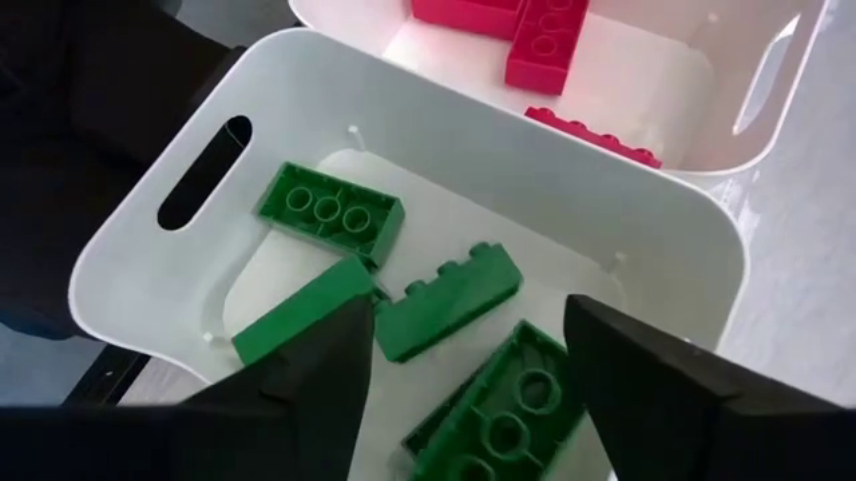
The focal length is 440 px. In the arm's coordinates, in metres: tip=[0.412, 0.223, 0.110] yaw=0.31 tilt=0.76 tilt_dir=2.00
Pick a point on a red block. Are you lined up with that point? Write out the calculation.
Red block: pixel (551, 26)
Spot straight below the gripper: (475, 365)
Error right in the image: about 0.049 m
Error up in the image: about 0.171 m
Image right, in the arm's axes = (cos(yaw), sin(yaw)) = (cos(0.31), sin(0.31)) = (0.952, 0.305)
Image up, in the arm's axes = (-sin(yaw), cos(yaw)) = (-0.305, 0.952)
Move = error right * image right + error up * image up = 0.049 * (0.952, 0.305) + 0.171 * (-0.305, 0.952) = (-0.006, 0.178) m
New position = tip + move = (0.412, 0.223) + (-0.006, 0.178) = (0.406, 0.401) m
Length of the move = sqrt((-0.006)^2 + 0.178^2) = 0.178 m
Lined up (within 0.02 m)? 0.178 >= 0.02, so no
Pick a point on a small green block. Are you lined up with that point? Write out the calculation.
Small green block: pixel (345, 281)
Spot straight below the gripper: (475, 365)
Error right in the image: about -0.055 m
Error up in the image: about 0.032 m
Image right, in the arm's axes = (cos(yaw), sin(yaw)) = (cos(0.31), sin(0.31)) = (0.952, 0.305)
Image up, in the arm's axes = (-sin(yaw), cos(yaw)) = (-0.305, 0.952)
Move = error right * image right + error up * image up = -0.055 * (0.952, 0.305) + 0.032 * (-0.305, 0.952) = (-0.062, 0.014) m
New position = tip + move = (0.412, 0.223) + (-0.062, 0.014) = (0.350, 0.237) m
Length of the move = sqrt((-0.062)^2 + 0.014^2) = 0.064 m
Lined up (within 0.02 m)? 0.064 >= 0.02, so no
